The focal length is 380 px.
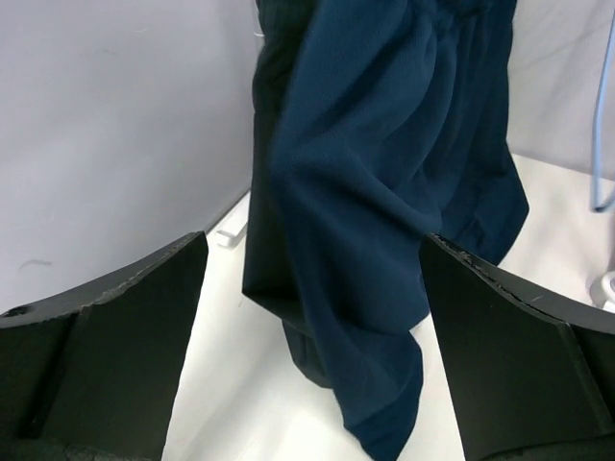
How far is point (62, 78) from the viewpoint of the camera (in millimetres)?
404

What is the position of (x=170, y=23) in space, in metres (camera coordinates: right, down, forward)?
(-0.181, -0.232, 0.489)

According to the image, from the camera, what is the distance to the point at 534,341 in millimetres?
75

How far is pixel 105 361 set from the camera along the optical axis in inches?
3.19

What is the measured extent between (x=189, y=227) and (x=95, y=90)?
0.259 metres

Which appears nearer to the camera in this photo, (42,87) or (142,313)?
(142,313)

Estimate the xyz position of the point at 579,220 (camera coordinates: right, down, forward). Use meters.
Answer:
(0.414, 0.022, 0.584)

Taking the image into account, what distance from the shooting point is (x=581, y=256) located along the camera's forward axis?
534 millimetres

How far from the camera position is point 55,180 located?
42.9 centimetres

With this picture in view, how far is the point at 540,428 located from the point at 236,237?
544 mm

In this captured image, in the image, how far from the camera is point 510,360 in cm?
8.4

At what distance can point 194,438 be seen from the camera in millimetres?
403

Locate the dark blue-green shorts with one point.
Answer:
(273,173)

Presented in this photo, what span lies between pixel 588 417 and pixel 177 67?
1.826 feet

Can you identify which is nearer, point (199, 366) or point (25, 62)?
point (25, 62)

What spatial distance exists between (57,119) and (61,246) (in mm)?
153

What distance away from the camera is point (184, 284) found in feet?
0.405
